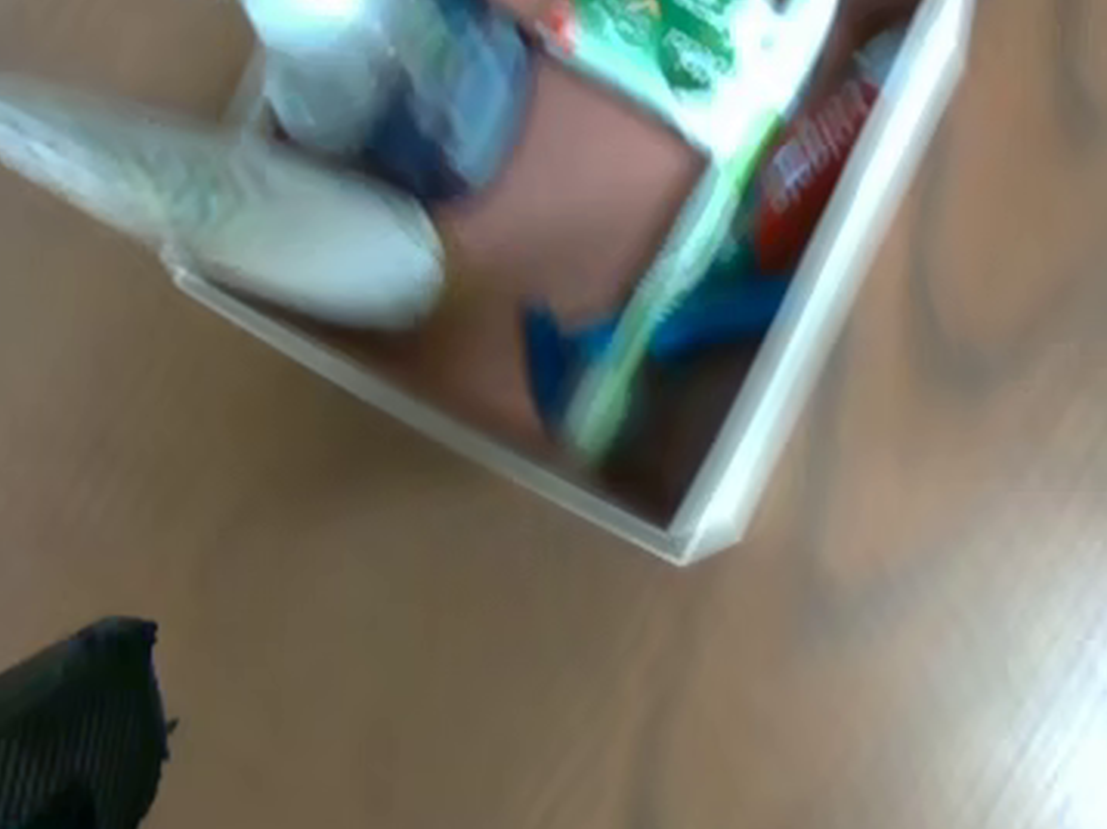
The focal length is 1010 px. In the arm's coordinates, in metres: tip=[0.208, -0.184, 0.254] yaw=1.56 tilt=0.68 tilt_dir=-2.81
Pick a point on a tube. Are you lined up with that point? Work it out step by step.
Tube: pixel (153, 168)
Going straight down, the gripper lands at: (812, 540)
Error right in the picture ≈ -0.132 m
Error up in the picture ≈ 0.086 m
Picture right, in the arm's axes = (cos(yaw), sin(yaw)) = (cos(1.56), sin(1.56)) = (0.011, 1.000)
Picture up, in the arm's axes = (-sin(yaw), cos(yaw)) = (-1.000, 0.011)
Move = error right × picture right + error up × picture up = -0.132 × (0.011, 1.000) + 0.086 × (-1.000, 0.011) = (-0.087, -0.131) m
New position = tip + move = (0.208, -0.184) + (-0.087, -0.131) = (0.121, -0.315) m
Length of the move = √((-0.087)² + (-0.131)²) = 0.157 m
Lined up (within 0.02 m)? 0.157 ≥ 0.02, so no
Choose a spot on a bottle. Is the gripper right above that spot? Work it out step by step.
Bottle: pixel (366, 13)
Going straight down, the gripper lands at: (812, 540)
Error right in the picture ≈ -0.118 m
Error up in the picture ≈ 0.153 m
Picture right, in the arm's axes = (cos(yaw), sin(yaw)) = (cos(1.56), sin(1.56)) = (0.011, 1.000)
Picture up, in the arm's axes = (-sin(yaw), cos(yaw)) = (-1.000, 0.011)
Move = error right × picture right + error up × picture up = -0.118 × (0.011, 1.000) + 0.153 × (-1.000, 0.011) = (-0.154, -0.116) m
New position = tip + move = (0.208, -0.184) + (-0.154, -0.116) = (0.054, -0.300) m
Length of the move = √((-0.154)² + (-0.116)²) = 0.193 m
Lined up (within 0.02 m)? 0.193 ≥ 0.02, so no
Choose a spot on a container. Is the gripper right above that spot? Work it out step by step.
Container: pixel (851, 242)
Going straight down, the gripper lands at: (812, 540)
Error right in the picture ≈ 0.018 m
Error up in the picture ≈ 0.089 m
Picture right, in the arm's axes = (cos(yaw), sin(yaw)) = (cos(1.56), sin(1.56)) = (0.011, 1.000)
Picture up, in the arm's axes = (-sin(yaw), cos(yaw)) = (-1.000, 0.011)
Move = error right × picture right + error up × picture up = 0.018 × (0.011, 1.000) + 0.089 × (-1.000, 0.011) = (-0.089, 0.019) m
New position = tip + move = (0.208, -0.184) + (-0.089, 0.019) = (0.119, -0.165) m
Length of the move = √((-0.089)² + 0.019²) = 0.091 m
Lined up (within 0.02 m)? 0.091 ≥ 0.02, so no
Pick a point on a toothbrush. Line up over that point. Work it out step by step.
Toothbrush: pixel (688, 214)
Going straight down, the gripper lands at: (812, 540)
Error right in the picture ≈ -0.043 m
Error up in the picture ≈ 0.118 m
Picture right, in the arm's axes = (cos(yaw), sin(yaw)) = (cos(1.56), sin(1.56)) = (0.011, 1.000)
Picture up, in the arm's axes = (-sin(yaw), cos(yaw)) = (-1.000, 0.011)
Move = error right × picture right + error up × picture up = -0.043 × (0.011, 1.000) + 0.118 × (-1.000, 0.011) = (-0.118, -0.042) m
New position = tip + move = (0.208, -0.184) + (-0.118, -0.042) = (0.090, -0.226) m
Length of the move = √((-0.118)² + (-0.042)²) = 0.125 m
Lined up before moving (within 0.02 m)? 0.125 ≥ 0.02, so no
